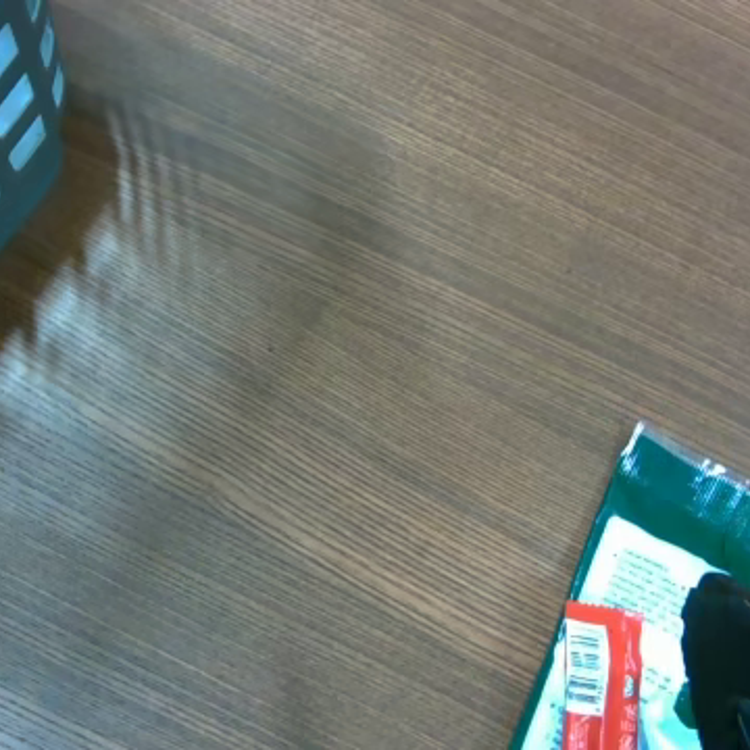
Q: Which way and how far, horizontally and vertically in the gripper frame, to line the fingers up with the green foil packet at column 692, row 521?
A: The in-plane displacement from the gripper axis to the green foil packet at column 692, row 521 amounts to 15.4 cm to the right and 11.3 cm down.
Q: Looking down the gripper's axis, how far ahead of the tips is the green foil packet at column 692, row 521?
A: The green foil packet at column 692, row 521 is 16.5 cm ahead.
